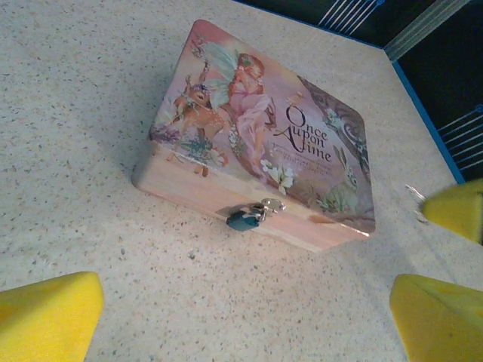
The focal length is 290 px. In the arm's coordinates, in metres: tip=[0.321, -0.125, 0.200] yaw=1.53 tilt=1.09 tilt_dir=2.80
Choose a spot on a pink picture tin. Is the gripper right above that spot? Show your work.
Pink picture tin: at (256, 128)
Spot straight below the gripper: (130, 324)
Gap right in the image: about 0.067 m
Gap up in the image: about 0.168 m
Image right, in the arm's axes = (cos(yaw), sin(yaw)) = (cos(1.53), sin(1.53)) = (0.041, 0.999)
Image up, in the arm's axes = (-sin(yaw), cos(yaw)) = (-0.999, 0.041)
Move = gap right * image right + gap up * image up = 0.067 * (0.041, 0.999) + 0.168 * (-0.999, 0.041) = (-0.165, 0.074) m
Target = tip + move = (0.321, -0.125) + (-0.165, 0.074) = (0.156, -0.051) m
Length of the move = sqrt((-0.165)^2 + 0.074^2) = 0.181 m
Lined up (within 0.02 m)? 0.181 >= 0.02, so no
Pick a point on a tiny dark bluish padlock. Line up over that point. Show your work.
Tiny dark bluish padlock: at (245, 219)
Spot straight below the gripper: (130, 324)
Gap right in the image: about 0.082 m
Gap up in the image: about 0.095 m
Image right, in the arm's axes = (cos(yaw), sin(yaw)) = (cos(1.53), sin(1.53)) = (0.041, 0.999)
Image up, in the arm's axes = (-sin(yaw), cos(yaw)) = (-0.999, 0.041)
Move = gap right * image right + gap up * image up = 0.082 * (0.041, 0.999) + 0.095 * (-0.999, 0.041) = (-0.092, 0.086) m
Target = tip + move = (0.321, -0.125) + (-0.092, 0.086) = (0.229, -0.039) m
Length of the move = sqrt((-0.092)^2 + 0.086^2) = 0.126 m
Lined up before moving (within 0.02 m)? 0.126 >= 0.02, so no
